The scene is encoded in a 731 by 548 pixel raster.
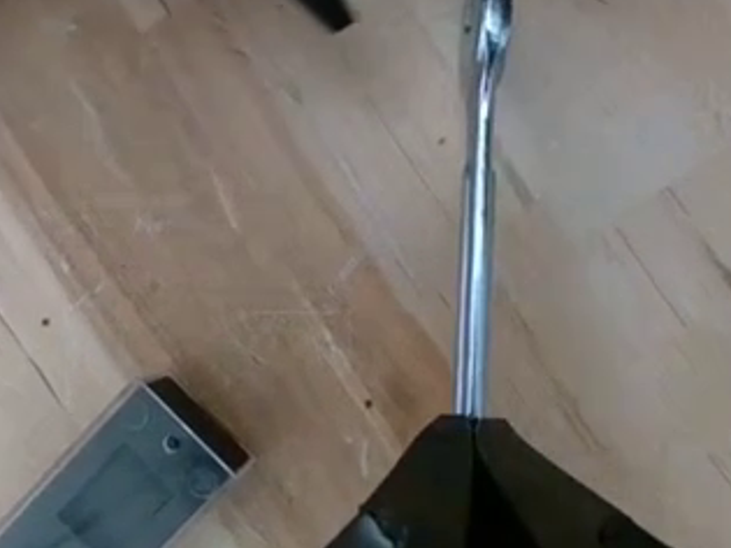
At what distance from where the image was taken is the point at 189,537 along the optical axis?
14.3 cm

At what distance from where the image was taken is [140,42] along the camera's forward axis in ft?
0.47

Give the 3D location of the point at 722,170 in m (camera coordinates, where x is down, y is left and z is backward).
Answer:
(-0.018, -0.063, -0.129)

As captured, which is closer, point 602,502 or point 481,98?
point 602,502

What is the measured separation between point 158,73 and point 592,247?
0.09 metres

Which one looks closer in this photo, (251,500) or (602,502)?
(602,502)

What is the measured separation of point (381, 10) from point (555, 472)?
0.298ft

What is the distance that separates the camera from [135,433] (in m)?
0.13

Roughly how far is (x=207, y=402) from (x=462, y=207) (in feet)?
0.20

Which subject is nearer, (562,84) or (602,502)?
(602,502)

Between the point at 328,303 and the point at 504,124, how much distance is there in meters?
0.04

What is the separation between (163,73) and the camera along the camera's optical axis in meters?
0.14

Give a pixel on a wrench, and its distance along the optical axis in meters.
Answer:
[474,196], 0.134 meters

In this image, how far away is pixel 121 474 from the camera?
0.13 metres

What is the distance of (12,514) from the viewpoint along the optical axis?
0.456 feet

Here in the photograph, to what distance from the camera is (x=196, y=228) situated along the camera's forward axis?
0.14 metres

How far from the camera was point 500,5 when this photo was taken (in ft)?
0.43

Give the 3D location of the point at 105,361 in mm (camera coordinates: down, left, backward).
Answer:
(17, 50, -145)
